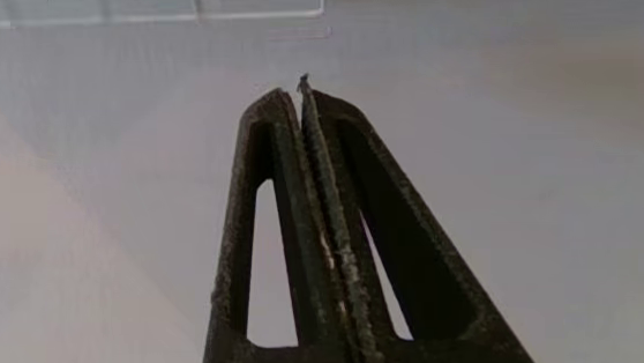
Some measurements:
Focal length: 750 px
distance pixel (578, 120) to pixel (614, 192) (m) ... 0.027
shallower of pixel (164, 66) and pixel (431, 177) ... pixel (164, 66)
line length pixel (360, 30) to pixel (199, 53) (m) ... 0.033
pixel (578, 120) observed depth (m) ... 0.173
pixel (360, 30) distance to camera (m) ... 0.151
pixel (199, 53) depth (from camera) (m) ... 0.153
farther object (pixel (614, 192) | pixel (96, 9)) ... pixel (614, 192)
